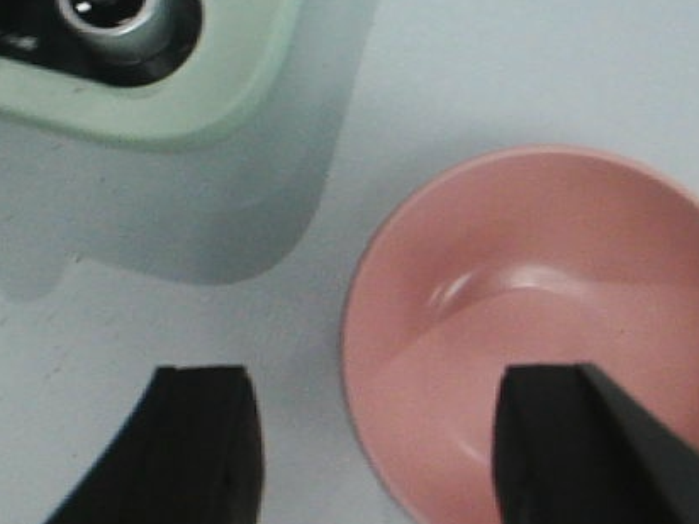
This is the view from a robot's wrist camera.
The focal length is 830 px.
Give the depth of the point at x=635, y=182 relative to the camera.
27 centimetres.
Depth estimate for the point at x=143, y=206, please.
34 centimetres.
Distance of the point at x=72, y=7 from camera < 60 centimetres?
Yes.
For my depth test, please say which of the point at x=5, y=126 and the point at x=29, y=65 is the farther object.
The point at x=5, y=126.
